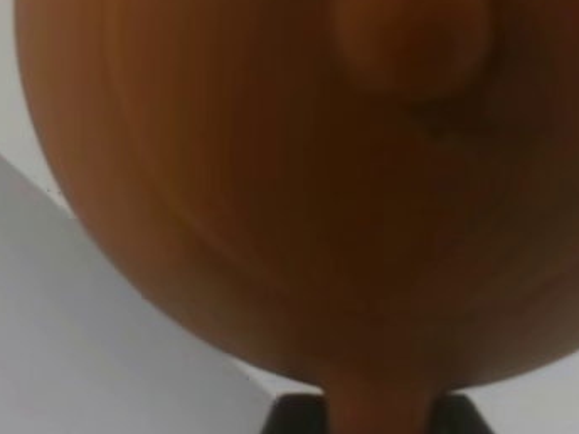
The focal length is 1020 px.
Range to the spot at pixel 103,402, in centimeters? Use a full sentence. The spot at pixel 103,402 has a depth from the camera of 38.0 centimeters.
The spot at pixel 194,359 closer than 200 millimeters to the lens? No
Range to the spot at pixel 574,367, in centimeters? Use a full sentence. Seen from the camera, the spot at pixel 574,367 lies at a depth of 27.8 centimeters.
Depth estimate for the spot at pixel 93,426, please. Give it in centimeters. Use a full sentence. From where the picture was taken, the spot at pixel 93,426 is about 37.7 centimeters away.
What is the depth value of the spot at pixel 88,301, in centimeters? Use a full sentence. Along the camera's viewing axis, the spot at pixel 88,301 is 37.6 centimeters out.
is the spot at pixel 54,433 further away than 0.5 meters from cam No
